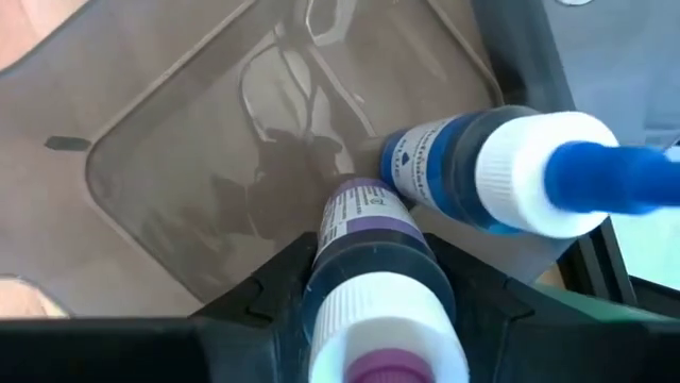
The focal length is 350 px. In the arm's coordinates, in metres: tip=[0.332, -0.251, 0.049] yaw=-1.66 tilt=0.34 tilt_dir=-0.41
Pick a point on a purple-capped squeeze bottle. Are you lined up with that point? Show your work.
Purple-capped squeeze bottle: at (371, 265)
Going straight down, the gripper lands at: (371, 248)
Gap right in the image ≈ -0.007 m
Gap up in the image ≈ 0.004 m
Image right, in the arm's axes = (cos(yaw), sin(yaw)) = (cos(-1.66), sin(-1.66)) = (-0.089, -0.996)
Image up, in the arm's axes = (-sin(yaw), cos(yaw)) = (0.996, -0.089)
Move = gap right × image right + gap up × image up = -0.007 × (-0.089, -0.996) + 0.004 × (0.996, -0.089) = (0.005, 0.007) m
Goal = tip + move = (0.332, -0.251) + (0.005, 0.007) = (0.337, -0.244) m
Length of the move = √(0.005² + 0.007²) = 0.009 m
Lined up (within 0.02 m)? 0.009 < 0.02, so yes
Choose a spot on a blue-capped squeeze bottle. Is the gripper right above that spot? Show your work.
Blue-capped squeeze bottle: at (499, 175)
Going straight down, the gripper lands at: (371, 248)
Gap right in the image ≈ 0.019 m
Gap up in the image ≈ 0.023 m
Image right, in the arm's axes = (cos(yaw), sin(yaw)) = (cos(-1.66), sin(-1.66)) = (-0.089, -0.996)
Image up, in the arm's axes = (-sin(yaw), cos(yaw)) = (0.996, -0.089)
Move = gap right × image right + gap up × image up = 0.019 × (-0.089, -0.996) + 0.023 × (0.996, -0.089) = (0.021, -0.021) m
Goal = tip + move = (0.332, -0.251) + (0.021, -0.021) = (0.353, -0.272) m
Length of the move = √(0.021² + (-0.021)²) = 0.030 m
Lined up (within 0.02 m)? 0.030 ≥ 0.02, so no
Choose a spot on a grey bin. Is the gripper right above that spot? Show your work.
Grey bin: at (159, 182)
Going straight down, the gripper lands at: (371, 248)
Gap right in the image ≈ -0.087 m
Gap up in the image ≈ 0.019 m
Image right, in the arm's axes = (cos(yaw), sin(yaw)) = (cos(-1.66), sin(-1.66)) = (-0.089, -0.996)
Image up, in the arm's axes = (-sin(yaw), cos(yaw)) = (0.996, -0.089)
Move = gap right × image right + gap up × image up = -0.087 × (-0.089, -0.996) + 0.019 × (0.996, -0.089) = (0.027, 0.085) m
Goal = tip + move = (0.332, -0.251) + (0.027, 0.085) = (0.359, -0.166) m
Length of the move = √(0.027² + 0.085²) = 0.089 m
Lined up (within 0.02 m)? 0.089 ≥ 0.02, so no
